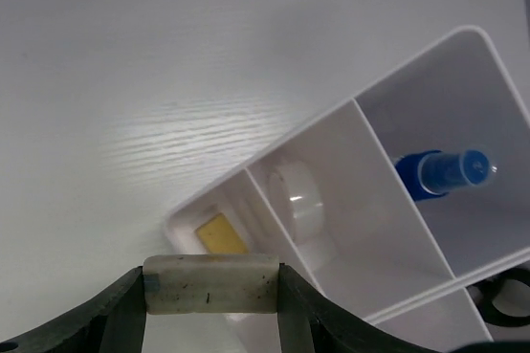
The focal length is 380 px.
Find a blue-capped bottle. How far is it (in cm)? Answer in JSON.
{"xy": [444, 172], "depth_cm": 15.6}
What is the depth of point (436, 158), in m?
0.161
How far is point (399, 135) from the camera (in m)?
0.223
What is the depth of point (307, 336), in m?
0.094
